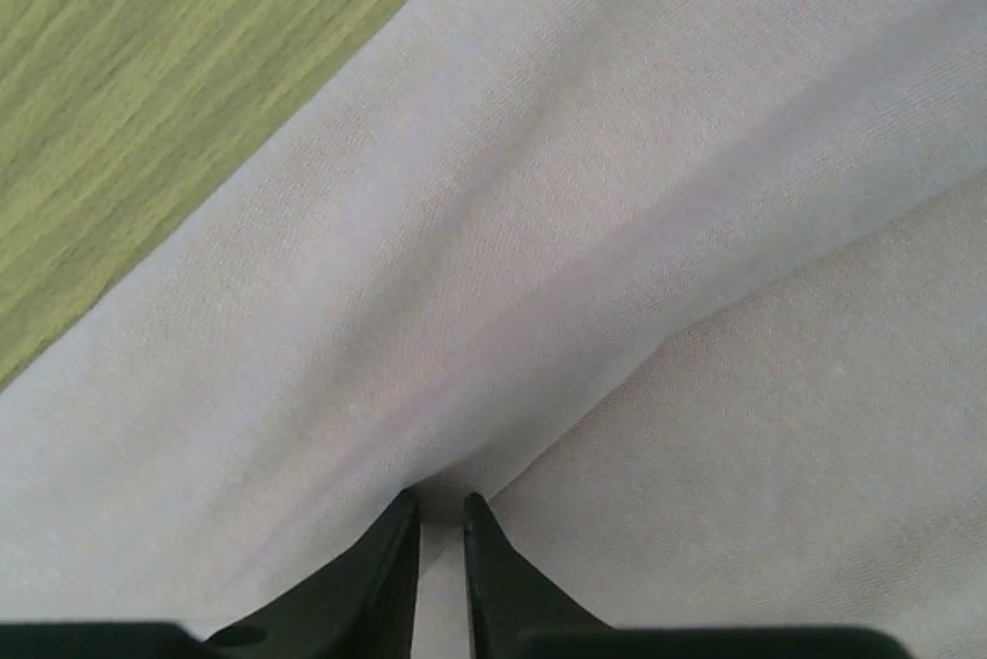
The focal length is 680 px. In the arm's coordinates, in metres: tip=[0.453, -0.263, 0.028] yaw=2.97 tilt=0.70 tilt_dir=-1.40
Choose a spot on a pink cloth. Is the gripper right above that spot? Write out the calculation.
Pink cloth: pixel (688, 258)
Spot straight below the gripper: (444, 500)
Error right in the image ≈ 0.050 m
Error up in the image ≈ 0.053 m
Image right, in the arm's axes = (cos(yaw), sin(yaw)) = (cos(2.97), sin(2.97)) = (-0.985, 0.171)
Image up, in the arm's axes = (-sin(yaw), cos(yaw)) = (-0.171, -0.985)
Move = error right × image right + error up × image up = 0.050 × (-0.985, 0.171) + 0.053 × (-0.171, -0.985) = (-0.058, -0.044) m
Target = tip + move = (0.453, -0.263) + (-0.058, -0.044) = (0.395, -0.307) m
Distance to move = √((-0.058)² + (-0.044)²) = 0.073 m
Lined up (within 0.02 m)? 0.073 ≥ 0.02, so no
